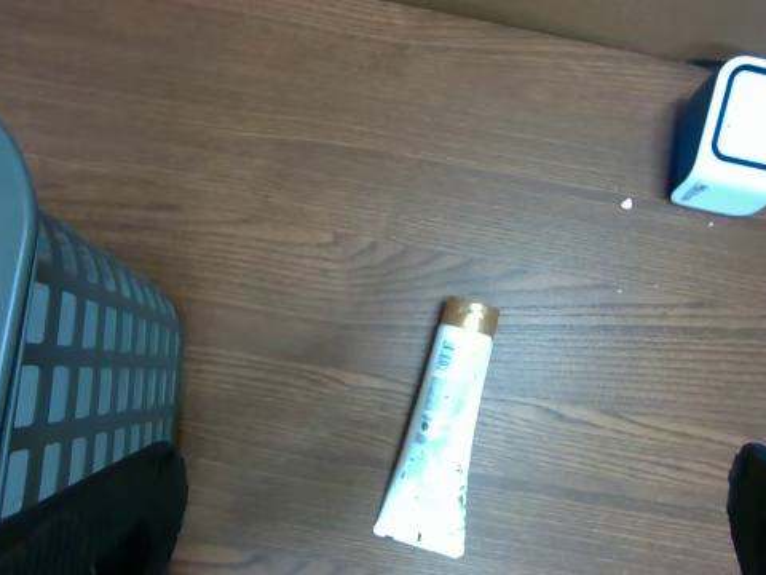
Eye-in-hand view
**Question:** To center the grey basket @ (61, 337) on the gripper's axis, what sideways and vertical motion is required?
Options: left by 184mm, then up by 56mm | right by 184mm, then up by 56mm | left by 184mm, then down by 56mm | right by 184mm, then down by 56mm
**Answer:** left by 184mm, then down by 56mm

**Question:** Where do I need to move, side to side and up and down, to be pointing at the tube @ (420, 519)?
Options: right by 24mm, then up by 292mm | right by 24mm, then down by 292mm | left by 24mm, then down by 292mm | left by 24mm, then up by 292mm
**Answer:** left by 24mm, then down by 292mm

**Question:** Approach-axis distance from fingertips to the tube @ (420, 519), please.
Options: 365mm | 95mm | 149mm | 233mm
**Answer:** 233mm

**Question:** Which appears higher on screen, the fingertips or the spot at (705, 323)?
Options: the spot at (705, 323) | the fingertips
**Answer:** the spot at (705, 323)

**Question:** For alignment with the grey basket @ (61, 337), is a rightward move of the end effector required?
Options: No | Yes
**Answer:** No

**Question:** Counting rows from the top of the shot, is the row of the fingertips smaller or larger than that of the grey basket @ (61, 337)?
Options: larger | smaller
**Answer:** larger

